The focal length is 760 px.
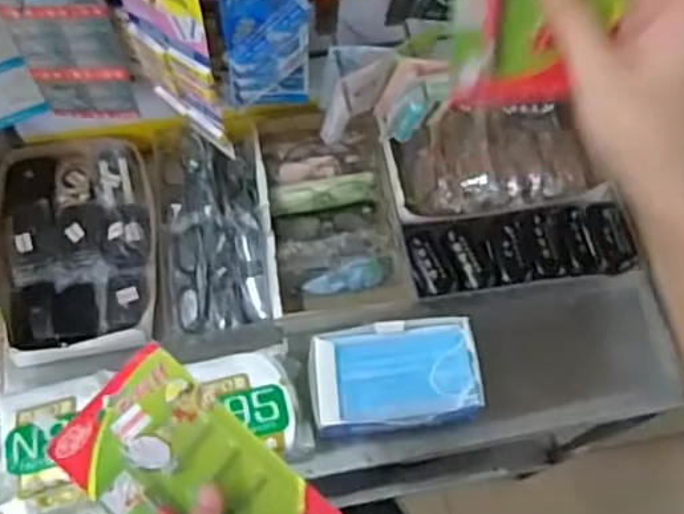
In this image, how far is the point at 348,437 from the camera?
0.88 m

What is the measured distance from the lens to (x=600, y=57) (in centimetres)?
37.5

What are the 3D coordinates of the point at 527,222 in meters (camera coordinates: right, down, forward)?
(0.230, -0.045, 0.956)

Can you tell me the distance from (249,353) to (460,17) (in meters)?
0.58

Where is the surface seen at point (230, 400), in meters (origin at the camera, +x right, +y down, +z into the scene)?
(-0.122, 0.153, 0.850)

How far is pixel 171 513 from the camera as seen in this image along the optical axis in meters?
0.52

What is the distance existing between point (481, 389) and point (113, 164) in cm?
54.5

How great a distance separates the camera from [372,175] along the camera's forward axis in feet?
3.29

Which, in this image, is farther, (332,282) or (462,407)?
(332,282)

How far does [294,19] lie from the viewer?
72.9 cm

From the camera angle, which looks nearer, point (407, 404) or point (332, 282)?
point (407, 404)

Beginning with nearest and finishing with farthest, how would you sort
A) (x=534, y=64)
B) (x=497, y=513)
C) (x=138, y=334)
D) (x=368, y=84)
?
(x=534, y=64)
(x=368, y=84)
(x=138, y=334)
(x=497, y=513)

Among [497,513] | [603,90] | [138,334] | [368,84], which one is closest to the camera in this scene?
[603,90]

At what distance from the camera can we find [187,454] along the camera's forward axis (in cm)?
52.9

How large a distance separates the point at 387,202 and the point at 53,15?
18.37 inches

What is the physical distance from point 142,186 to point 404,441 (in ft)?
1.50

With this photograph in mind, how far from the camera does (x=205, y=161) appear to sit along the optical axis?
0.98 m

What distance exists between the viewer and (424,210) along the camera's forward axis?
99.2 centimetres

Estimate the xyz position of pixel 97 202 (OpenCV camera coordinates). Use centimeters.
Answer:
(-31.9, -7.2, 98.5)

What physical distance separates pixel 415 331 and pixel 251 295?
0.667 ft

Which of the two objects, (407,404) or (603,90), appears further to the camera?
(407,404)

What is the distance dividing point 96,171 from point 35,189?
81 millimetres

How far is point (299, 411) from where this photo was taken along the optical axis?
87.3 centimetres
